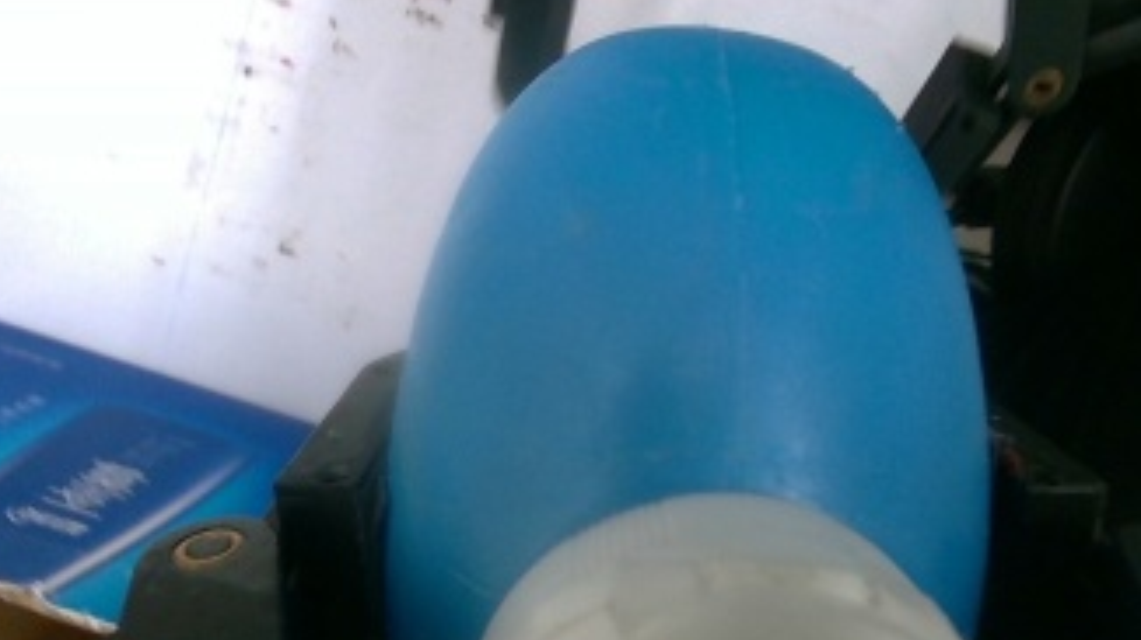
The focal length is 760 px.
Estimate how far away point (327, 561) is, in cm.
7.4
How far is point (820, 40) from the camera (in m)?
0.319
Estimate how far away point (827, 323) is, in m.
0.071
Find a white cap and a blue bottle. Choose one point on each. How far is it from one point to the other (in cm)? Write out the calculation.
White cap: at (715, 638), depth ≈ 4.9 cm
Blue bottle: at (694, 333), depth ≈ 6.9 cm
Difference across the image ≈ 2.0 cm
Depth difference = 6.9 - 4.9 = 2.0 cm
Straight-line distance = √(difference across the image² + depth difference²) = √(2.0² + 2.0²) = 2.8 cm
